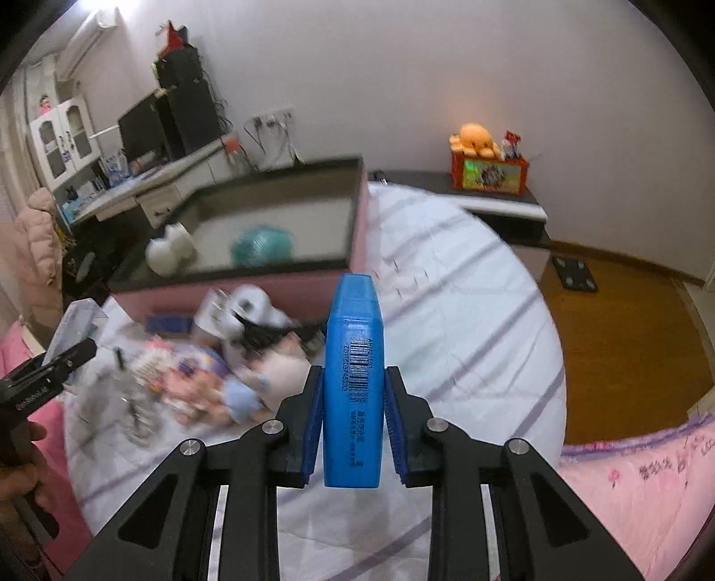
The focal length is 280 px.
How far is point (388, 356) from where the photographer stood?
18.8 centimetres

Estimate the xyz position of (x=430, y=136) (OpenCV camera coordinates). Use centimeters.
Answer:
(36.0, -78.0, 105.6)

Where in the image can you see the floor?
[614, 339]

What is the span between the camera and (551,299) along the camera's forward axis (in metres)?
1.045

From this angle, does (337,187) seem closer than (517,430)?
No

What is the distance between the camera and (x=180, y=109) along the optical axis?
32.55 inches

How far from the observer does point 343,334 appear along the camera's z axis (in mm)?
116

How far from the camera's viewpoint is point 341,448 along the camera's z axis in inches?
3.66

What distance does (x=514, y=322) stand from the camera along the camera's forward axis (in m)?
0.190

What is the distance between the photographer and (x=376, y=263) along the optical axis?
258 millimetres

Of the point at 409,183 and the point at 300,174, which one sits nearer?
the point at 300,174

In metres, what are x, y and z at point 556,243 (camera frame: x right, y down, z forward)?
(1.171, -0.360, 1.227)

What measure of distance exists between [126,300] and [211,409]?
0.611ft

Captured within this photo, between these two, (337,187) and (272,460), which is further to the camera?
(337,187)

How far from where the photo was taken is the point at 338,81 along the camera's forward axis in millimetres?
931

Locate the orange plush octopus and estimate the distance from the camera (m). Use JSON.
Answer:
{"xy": [476, 139], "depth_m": 0.843}

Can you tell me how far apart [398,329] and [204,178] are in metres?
1.272

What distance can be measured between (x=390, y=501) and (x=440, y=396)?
0.072 m

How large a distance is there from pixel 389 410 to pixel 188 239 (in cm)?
31.4
